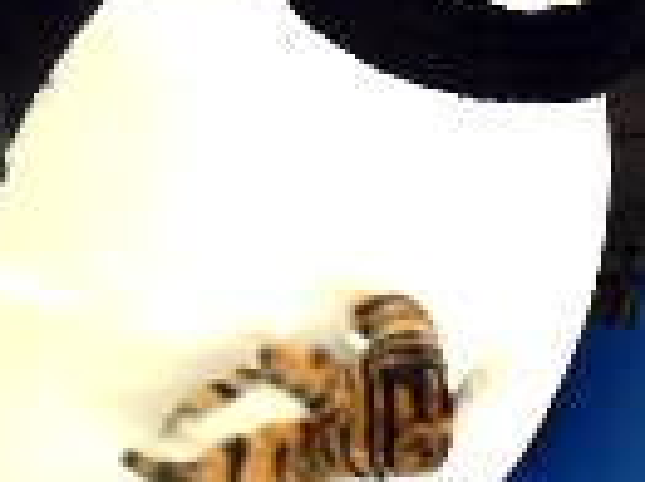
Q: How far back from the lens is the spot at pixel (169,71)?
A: approx. 0.182 metres
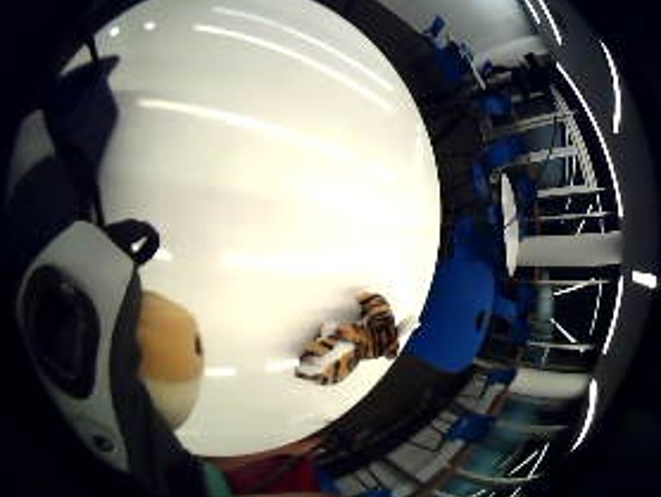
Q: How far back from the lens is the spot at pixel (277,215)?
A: approx. 0.196 metres
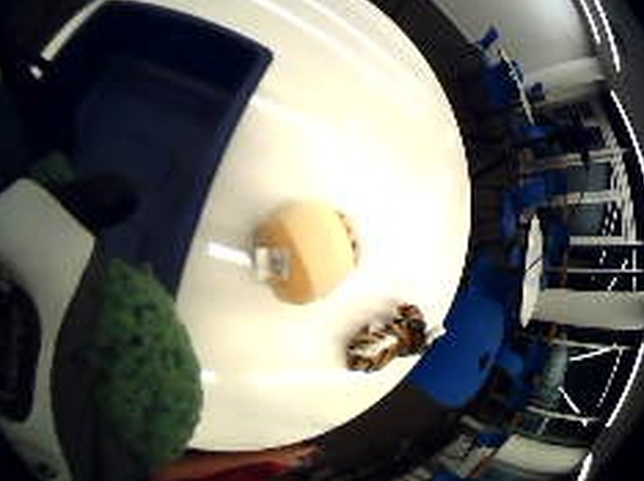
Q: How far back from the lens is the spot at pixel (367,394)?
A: approx. 0.368 metres
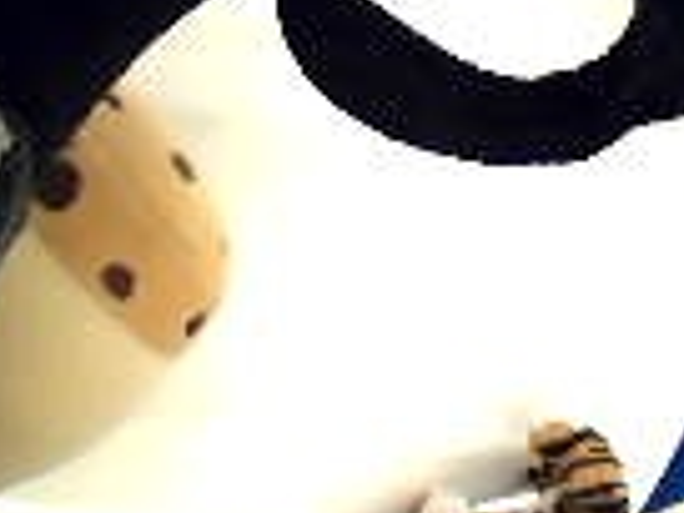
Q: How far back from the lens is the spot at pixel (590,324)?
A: approx. 0.190 metres
